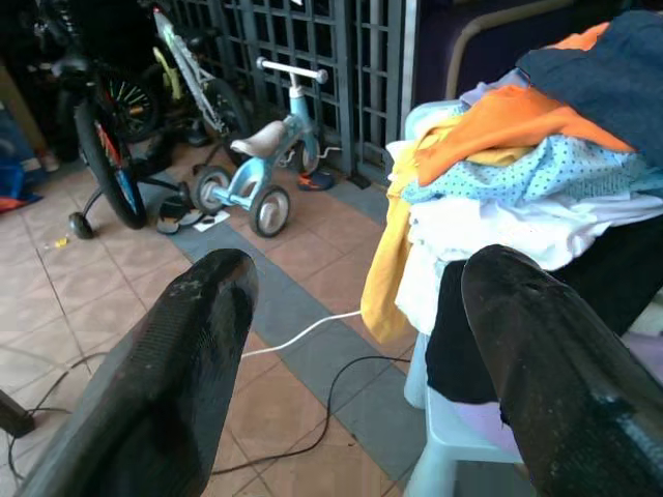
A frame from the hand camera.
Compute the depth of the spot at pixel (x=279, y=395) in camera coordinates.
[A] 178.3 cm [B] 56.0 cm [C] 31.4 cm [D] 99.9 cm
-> D
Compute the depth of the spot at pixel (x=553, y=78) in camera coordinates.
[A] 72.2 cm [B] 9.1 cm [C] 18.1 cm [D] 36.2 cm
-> D
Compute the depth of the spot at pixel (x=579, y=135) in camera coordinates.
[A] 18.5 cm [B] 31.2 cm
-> B
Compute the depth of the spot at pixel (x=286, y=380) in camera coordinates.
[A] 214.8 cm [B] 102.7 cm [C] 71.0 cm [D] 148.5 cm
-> B
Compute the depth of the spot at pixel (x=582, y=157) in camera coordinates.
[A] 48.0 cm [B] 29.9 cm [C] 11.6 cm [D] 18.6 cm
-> B
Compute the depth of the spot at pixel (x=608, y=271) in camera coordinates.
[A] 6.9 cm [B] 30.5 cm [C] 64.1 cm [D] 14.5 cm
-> B
